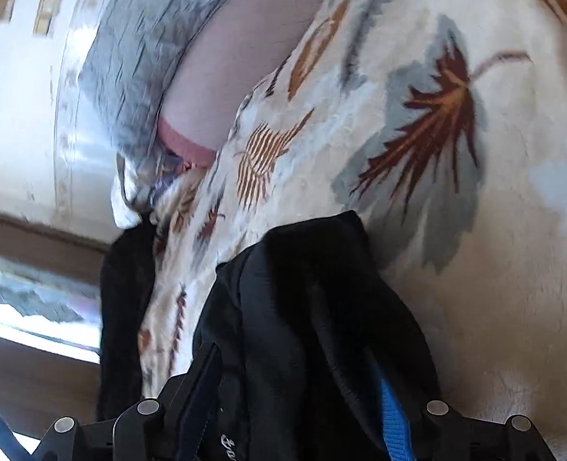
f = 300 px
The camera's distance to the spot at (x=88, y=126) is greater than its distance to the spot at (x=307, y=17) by 18.8 inches.
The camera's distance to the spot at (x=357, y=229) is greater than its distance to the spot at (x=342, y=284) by 1.1 inches.
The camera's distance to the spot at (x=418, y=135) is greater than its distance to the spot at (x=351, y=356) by 2.1 inches.
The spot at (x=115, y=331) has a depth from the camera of 25.9 inches.
